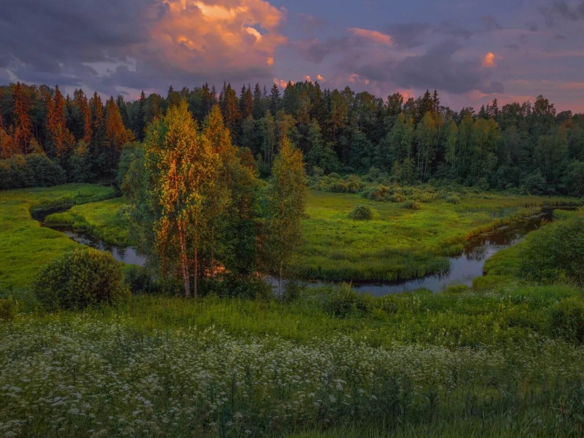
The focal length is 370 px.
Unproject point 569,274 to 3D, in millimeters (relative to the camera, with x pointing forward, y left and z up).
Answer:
(26725, -20319, -4093)

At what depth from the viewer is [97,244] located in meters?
43.8

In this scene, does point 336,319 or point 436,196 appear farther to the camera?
point 436,196

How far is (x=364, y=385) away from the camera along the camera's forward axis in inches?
327

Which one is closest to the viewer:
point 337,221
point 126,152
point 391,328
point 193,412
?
point 193,412

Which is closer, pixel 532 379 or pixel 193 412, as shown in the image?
pixel 193 412

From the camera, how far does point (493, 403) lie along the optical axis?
239 inches

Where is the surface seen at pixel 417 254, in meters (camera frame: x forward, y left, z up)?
(38.53, -13.23, -3.69)

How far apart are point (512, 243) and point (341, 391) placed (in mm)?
47648

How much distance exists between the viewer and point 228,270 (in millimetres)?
25129

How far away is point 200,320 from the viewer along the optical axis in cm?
1730

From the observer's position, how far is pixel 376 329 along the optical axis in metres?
17.5

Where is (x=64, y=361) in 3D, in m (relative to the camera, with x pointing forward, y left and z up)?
(8.14, 5.06, -3.18)

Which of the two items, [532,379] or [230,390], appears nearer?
[230,390]

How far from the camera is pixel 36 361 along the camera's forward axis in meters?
7.82

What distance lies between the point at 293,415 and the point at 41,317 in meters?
15.8

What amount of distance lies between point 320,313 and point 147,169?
43.7ft

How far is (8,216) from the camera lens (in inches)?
2043

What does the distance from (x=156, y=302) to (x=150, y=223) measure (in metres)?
4.80

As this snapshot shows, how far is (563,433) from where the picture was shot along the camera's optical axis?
4597mm

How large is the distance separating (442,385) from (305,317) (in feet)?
38.5

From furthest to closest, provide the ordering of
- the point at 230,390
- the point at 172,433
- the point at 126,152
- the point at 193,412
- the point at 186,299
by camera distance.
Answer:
the point at 126,152
the point at 186,299
the point at 230,390
the point at 193,412
the point at 172,433

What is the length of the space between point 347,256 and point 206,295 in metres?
17.9
